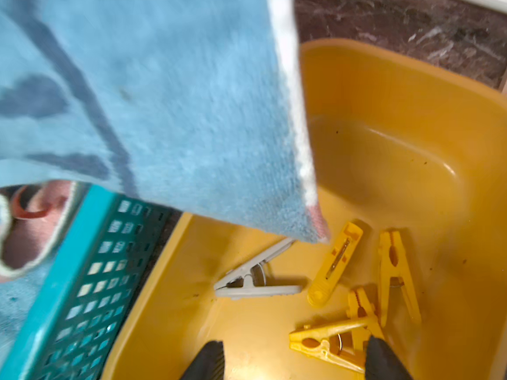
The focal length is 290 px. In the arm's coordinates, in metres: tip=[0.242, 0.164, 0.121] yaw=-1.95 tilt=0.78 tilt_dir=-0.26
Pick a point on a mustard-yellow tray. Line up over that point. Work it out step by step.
Mustard-yellow tray: pixel (443, 136)
Where the gripper would land: (309, 323)
Gap right in the image ≈ 0.089 m
Gap up in the image ≈ 0.106 m
Image right, in the arm's axes = (cos(yaw), sin(yaw)) = (cos(-1.95), sin(-1.95)) = (-0.370, -0.929)
Image up, in the arm's axes = (-sin(yaw), cos(yaw)) = (0.929, -0.370)
Move = gap right × image right + gap up × image up = 0.089 × (-0.370, -0.929) + 0.106 × (0.929, -0.370) = (0.066, -0.122) m
Goal = tip + move = (0.242, 0.164) + (0.066, -0.122) = (0.308, 0.042) m
Length of the move = √(0.066² + (-0.122)²) = 0.139 m
Lined up to begin with (within 0.02 m)? 0.139 ≥ 0.02, so no
